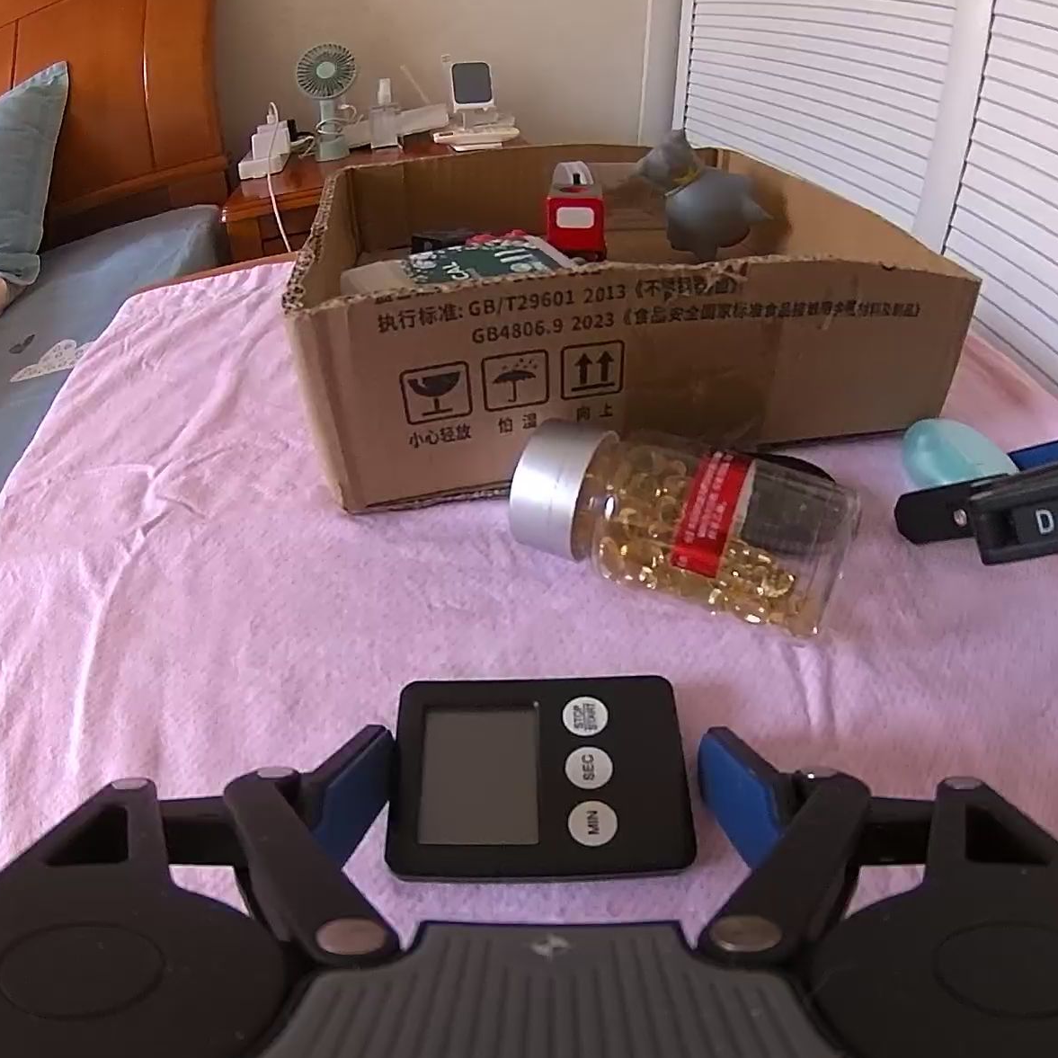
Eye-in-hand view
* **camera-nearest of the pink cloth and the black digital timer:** black digital timer
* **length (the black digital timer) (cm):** 6.5
